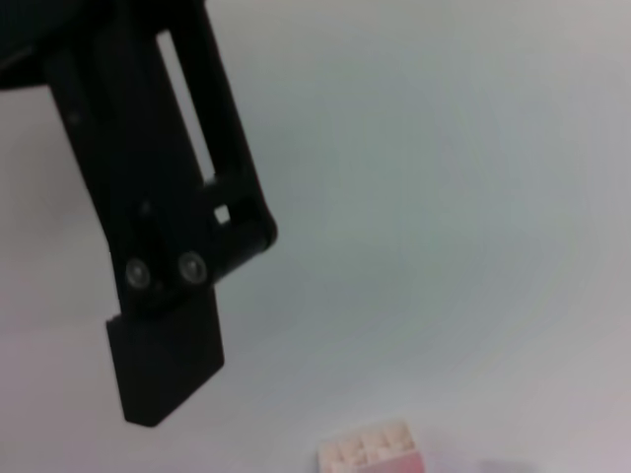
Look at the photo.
1. Less than 17in between the lens and the beige block @ (370,454)?
Yes
2. Estimate the camera's range to point (445,151).
About 8.5in.
3. depth of point (565,97)
8.5in from the camera.
4. How far do you reckon point (290,152) is from the beige block @ (370,454)?
I'd say 4.3in.
5. what depth is point (528,192) at
It's 8.3in away.
6. Let me check the distance from point (565,97) to point (417,395).
Approximately 4.6in.
7. How far back from the lens is point (417,395)?
8.0in.
